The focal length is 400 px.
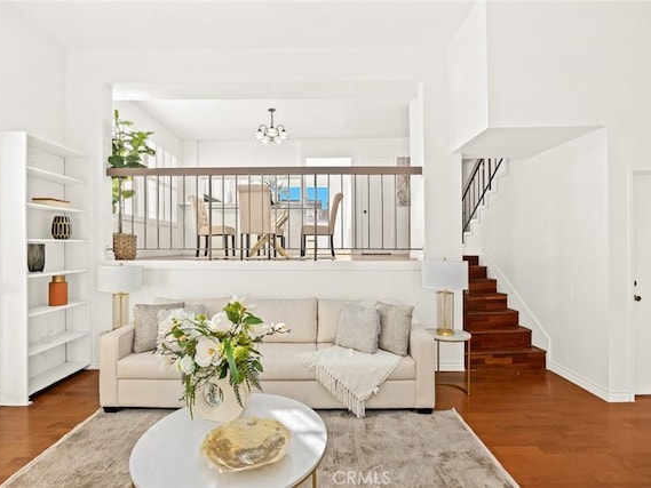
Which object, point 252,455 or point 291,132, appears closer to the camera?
point 252,455

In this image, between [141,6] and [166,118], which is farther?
[166,118]

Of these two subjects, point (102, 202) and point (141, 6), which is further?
point (102, 202)

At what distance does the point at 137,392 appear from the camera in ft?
10.8

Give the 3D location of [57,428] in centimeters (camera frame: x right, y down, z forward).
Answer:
(-206, 142, 303)

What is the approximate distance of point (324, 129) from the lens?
8.36 m

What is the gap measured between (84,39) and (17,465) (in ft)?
13.7

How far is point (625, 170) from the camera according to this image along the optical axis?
3.77 m

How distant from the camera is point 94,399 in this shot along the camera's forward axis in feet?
11.9

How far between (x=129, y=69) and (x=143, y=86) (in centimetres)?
23

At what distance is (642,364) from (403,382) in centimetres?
239

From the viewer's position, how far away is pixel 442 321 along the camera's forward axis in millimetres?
4207

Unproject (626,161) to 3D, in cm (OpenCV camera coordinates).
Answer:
(274, -75, 378)

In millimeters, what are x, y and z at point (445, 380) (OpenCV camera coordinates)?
(1241, 1412, 4224)

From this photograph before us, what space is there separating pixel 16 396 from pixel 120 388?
1015mm

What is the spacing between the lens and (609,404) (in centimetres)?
366

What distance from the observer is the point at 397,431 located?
3.01 m

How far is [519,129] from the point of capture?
3.75 meters

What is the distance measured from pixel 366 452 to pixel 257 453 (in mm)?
1219

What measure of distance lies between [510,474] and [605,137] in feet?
10.0

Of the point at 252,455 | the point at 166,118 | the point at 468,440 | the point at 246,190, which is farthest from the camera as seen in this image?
the point at 166,118

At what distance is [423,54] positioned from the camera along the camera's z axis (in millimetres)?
4630

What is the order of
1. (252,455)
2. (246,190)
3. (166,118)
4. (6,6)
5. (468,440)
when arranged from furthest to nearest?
(166,118)
(246,190)
(6,6)
(468,440)
(252,455)
